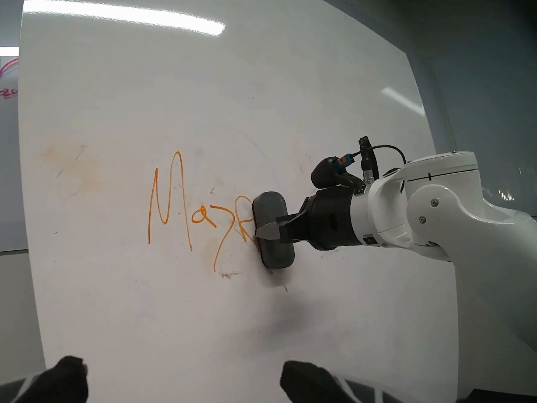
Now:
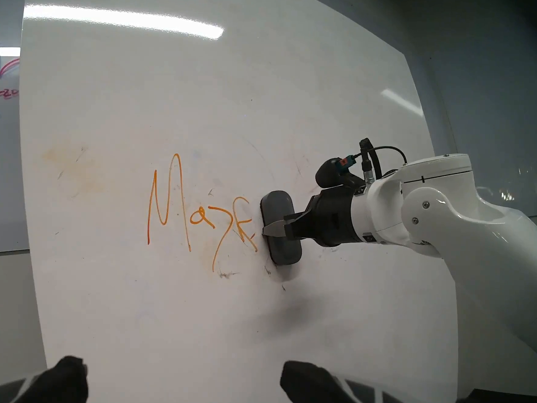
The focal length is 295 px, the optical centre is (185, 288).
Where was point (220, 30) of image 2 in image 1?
[222, 26]
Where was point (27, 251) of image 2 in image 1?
[25, 251]
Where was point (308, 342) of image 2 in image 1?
[308, 342]
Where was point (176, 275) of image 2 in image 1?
[176, 275]
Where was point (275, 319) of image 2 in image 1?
[276, 319]
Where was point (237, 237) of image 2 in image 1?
[239, 237]
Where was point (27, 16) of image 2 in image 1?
[26, 11]
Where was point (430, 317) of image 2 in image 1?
[430, 318]
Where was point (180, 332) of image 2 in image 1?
[180, 332]
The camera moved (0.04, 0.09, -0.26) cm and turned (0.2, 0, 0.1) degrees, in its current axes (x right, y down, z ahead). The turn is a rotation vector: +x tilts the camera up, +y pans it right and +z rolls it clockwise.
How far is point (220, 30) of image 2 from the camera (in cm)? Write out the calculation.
In image 1: (222, 26)
Lens distortion: too large to triangulate
Depth by eye ≈ 46.9 cm
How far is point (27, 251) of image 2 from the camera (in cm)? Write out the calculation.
In image 1: (25, 251)
Lens distortion: too large to triangulate
Depth by eye ≈ 58.7 cm
